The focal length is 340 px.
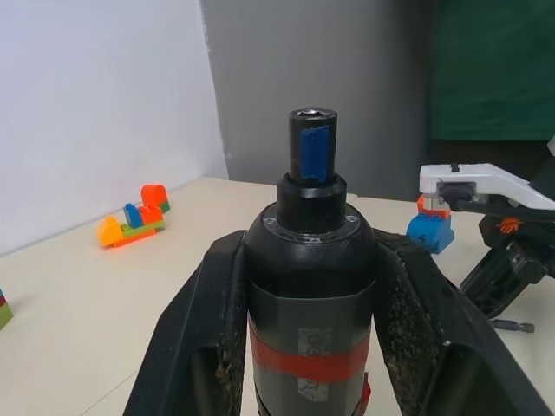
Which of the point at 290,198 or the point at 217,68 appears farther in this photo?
the point at 217,68

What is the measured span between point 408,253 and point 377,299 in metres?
0.015

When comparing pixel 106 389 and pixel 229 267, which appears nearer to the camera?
pixel 229 267

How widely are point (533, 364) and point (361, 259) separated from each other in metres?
0.232

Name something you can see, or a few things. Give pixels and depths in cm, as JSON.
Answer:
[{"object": "electric screwdriver", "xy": [309, 261], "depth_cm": 7.3}]

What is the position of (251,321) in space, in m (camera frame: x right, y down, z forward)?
(-0.007, 0.029, 0.089)

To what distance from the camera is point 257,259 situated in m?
0.079

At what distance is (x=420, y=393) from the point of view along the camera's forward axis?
0.064 m

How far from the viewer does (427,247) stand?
37.7 centimetres

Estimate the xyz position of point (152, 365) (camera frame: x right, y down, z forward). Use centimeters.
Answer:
(-2.2, 2.7, 5.9)

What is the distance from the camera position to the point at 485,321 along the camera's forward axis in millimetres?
62

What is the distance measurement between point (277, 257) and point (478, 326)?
0.131 feet

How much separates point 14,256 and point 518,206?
620 mm

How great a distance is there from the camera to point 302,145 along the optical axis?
7.2cm

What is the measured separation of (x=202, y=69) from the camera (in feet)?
2.609

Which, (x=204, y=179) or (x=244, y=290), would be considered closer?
(x=244, y=290)

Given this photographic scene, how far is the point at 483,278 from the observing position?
0.241m

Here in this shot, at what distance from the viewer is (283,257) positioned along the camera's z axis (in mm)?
75
